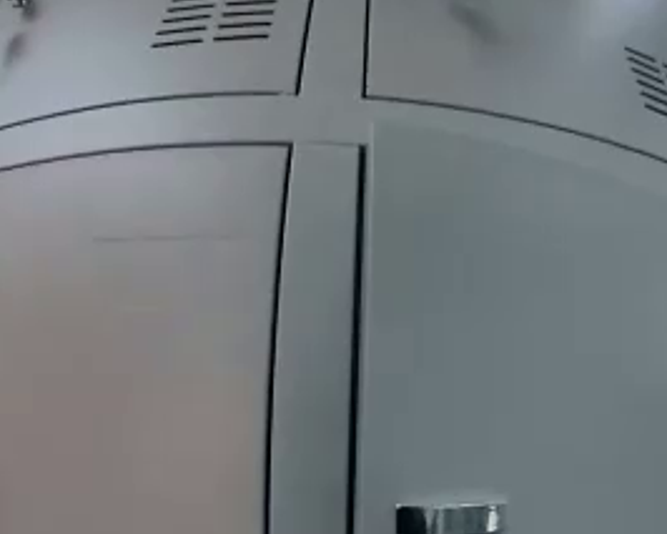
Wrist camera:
Q: Estimate depth: the spot at pixel <86, 236>. [inches] Reply in plain English.
A: I'd estimate 6.5 inches.
Q: does the spot at pixel <129, 292> sit further than 3 inches away from the lens
Answer yes or no.
A: yes
Q: Length of the straight line joining the spot at pixel <129, 292> and the steel door at <575, 384>? [inches] Reply in plain English.
A: Close to 7.7 inches.
Q: Not the pixel distance, the real one: how far is the spot at pixel <33, 186> from the spot at pixel <462, 136>? [inches] Reply in plain English.
A: About 8.4 inches, straight-line.
Q: The steel door at <575, 384> and the spot at pixel <33, 186>: which is further from the camera? Reply in plain English.
A: The spot at pixel <33, 186>, I'd say.
Q: Depth estimate for the spot at pixel <623, 63>, please. [inches] Reply in plain English.
A: Roughly 8.2 inches.
Q: Give me the range from the camera to the spot at pixel <490, 369>. [inches] Reply in plain English.
A: Roughly 5.5 inches.
Q: distance camera the spot at pixel <540, 445>
[inches] Reply in plain English.
A: The camera is 5.1 inches from the spot at pixel <540, 445>.
